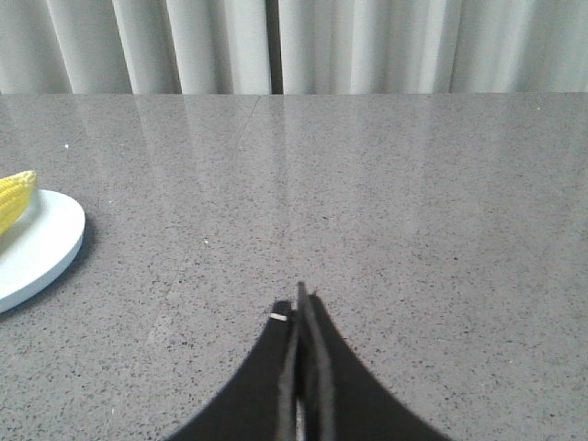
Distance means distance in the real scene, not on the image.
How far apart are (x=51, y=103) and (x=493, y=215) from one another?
0.690 meters

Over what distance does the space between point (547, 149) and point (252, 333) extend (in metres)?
0.435

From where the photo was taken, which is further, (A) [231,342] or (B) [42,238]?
(B) [42,238]

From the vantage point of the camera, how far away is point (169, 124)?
661 millimetres

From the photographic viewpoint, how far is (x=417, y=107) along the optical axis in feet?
2.236

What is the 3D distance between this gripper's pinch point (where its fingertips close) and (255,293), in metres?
0.250

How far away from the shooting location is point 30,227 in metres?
0.444

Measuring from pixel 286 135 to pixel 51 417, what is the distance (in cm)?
42.8

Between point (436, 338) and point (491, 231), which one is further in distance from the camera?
point (491, 231)

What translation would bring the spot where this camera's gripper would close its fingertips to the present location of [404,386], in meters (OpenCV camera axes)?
(0.069, 0.080, 0.172)

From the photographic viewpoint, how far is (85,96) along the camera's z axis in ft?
2.545

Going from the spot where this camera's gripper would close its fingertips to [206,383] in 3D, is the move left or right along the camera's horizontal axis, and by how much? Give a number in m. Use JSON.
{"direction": "left", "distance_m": 0.058}

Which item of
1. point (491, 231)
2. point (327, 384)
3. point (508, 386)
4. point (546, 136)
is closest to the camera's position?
point (327, 384)

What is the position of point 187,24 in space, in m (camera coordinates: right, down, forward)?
(-0.163, -0.292, 0.717)

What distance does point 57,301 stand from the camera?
36.4 centimetres

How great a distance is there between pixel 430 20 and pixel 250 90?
0.300 meters

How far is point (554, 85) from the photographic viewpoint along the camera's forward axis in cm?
72.3

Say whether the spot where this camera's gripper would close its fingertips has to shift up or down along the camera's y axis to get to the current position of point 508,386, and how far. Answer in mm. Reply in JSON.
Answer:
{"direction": "down", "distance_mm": 78}

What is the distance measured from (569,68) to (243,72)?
1.679 feet

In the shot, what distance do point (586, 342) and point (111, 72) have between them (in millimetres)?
766

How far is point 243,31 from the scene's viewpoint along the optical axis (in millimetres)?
712

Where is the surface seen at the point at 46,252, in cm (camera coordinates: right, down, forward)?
(-21.7, 3.8, 40.5)

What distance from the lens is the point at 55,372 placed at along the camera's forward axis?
0.306 metres

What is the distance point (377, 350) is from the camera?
0.312m

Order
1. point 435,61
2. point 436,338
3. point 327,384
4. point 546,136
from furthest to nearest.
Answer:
point 435,61 → point 546,136 → point 436,338 → point 327,384

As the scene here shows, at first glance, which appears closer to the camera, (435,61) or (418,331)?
(418,331)

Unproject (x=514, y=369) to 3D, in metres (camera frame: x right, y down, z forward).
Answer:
(0.145, 0.104, 0.296)
